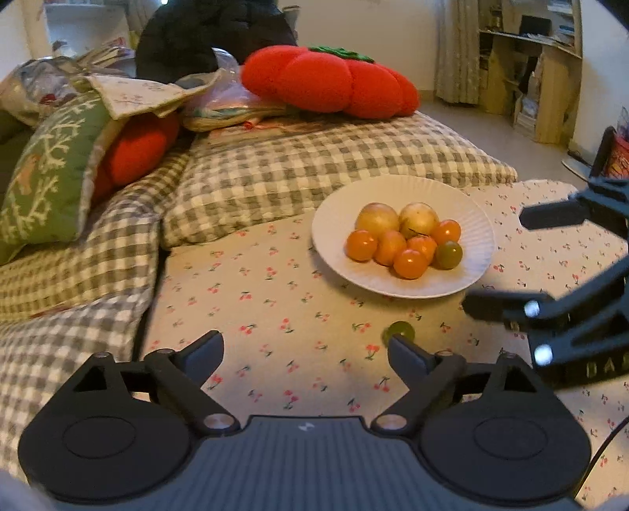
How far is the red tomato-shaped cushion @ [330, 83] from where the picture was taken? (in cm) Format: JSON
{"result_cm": 41.5}
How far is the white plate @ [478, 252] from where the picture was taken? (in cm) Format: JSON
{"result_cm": 27.9}
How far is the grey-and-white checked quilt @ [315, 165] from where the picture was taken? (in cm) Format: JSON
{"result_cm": 40.6}
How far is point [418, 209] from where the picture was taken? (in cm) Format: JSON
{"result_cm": 32.2}
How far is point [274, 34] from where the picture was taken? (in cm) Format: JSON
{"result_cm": 77.7}
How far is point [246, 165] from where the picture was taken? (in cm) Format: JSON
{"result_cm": 41.6}
